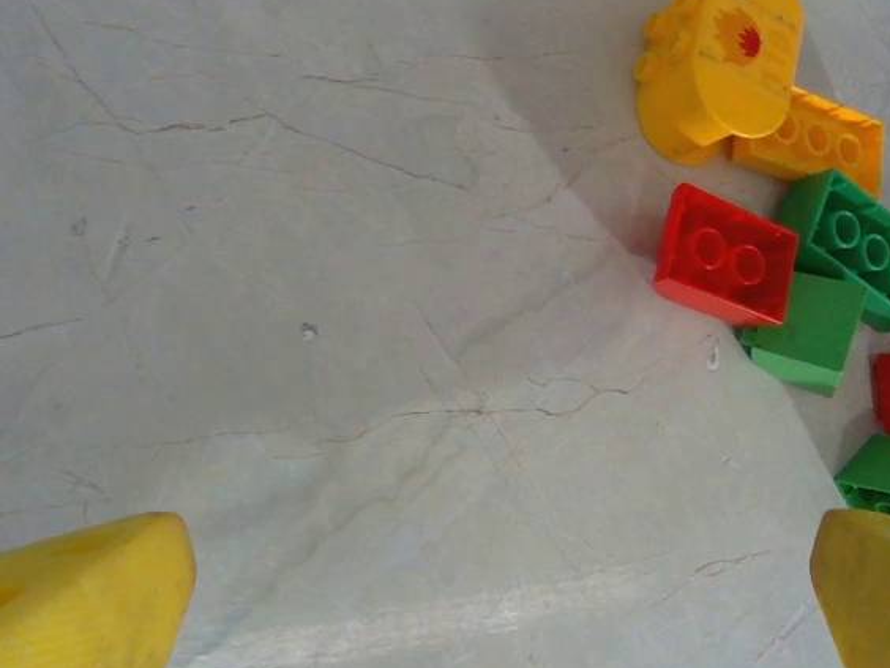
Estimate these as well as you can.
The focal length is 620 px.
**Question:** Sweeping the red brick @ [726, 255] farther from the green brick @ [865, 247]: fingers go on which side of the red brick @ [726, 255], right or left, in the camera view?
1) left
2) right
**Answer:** 2)

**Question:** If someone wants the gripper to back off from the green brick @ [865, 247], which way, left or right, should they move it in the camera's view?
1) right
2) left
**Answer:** 2)

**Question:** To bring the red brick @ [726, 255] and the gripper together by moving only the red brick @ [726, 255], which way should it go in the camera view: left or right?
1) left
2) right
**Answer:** 1)

